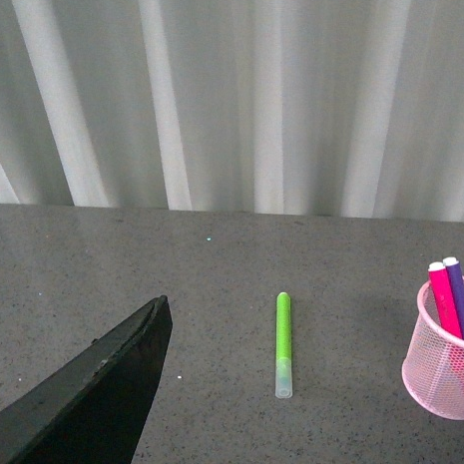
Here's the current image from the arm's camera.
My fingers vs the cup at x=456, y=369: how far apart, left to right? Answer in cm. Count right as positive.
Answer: 12.7
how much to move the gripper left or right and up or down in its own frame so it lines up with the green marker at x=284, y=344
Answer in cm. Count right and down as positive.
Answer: -1.5, 24.0
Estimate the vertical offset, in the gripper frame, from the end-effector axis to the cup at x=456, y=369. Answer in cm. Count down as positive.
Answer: 19.3
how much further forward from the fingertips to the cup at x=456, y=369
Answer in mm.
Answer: 147
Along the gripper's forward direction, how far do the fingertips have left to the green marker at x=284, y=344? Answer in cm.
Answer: 22.1
